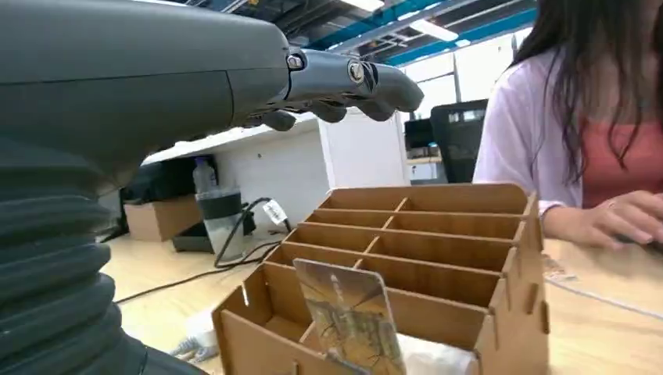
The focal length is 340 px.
**Question:** Tell me which of pixel (x=661, y=122) and pixel (x=484, y=360) sits nearer to the lens. Reply in plain English.
**Answer:** Pixel (x=484, y=360) is nearer the lens.

**Question:** Of pixel (x=506, y=311) and pixel (x=309, y=346), which is a longer way from the camera? Reply in plain English.
**Answer:** Pixel (x=309, y=346) is the more distant one.

**Question:** Need to know how much deeper pixel (x=573, y=172) is than pixel (x=490, y=358). Reply in plain English.
**Answer:** About 0.396 meters further away.

**Question:** Say how far pixel (x=309, y=346) is from pixel (x=661, y=122). Reply in plain English.
**Answer:** My estimate is 0.602 meters.

